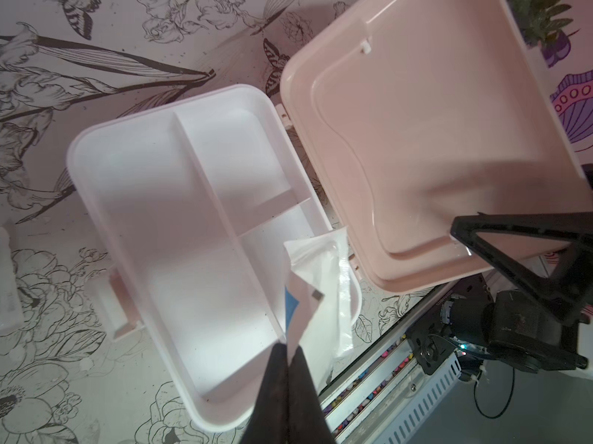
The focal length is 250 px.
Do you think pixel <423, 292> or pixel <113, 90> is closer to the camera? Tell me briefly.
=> Closer: pixel <113, 90>
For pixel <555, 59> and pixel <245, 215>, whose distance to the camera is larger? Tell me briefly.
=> Pixel <555, 59> is the more distant one.
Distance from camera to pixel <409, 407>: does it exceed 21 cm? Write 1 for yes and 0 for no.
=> 1
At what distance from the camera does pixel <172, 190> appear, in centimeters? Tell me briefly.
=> About 19.8 cm.
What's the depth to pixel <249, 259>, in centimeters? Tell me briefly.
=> I'd say 21.6 cm.
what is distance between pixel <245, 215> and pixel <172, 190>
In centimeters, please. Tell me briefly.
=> My estimate is 6.2 cm.
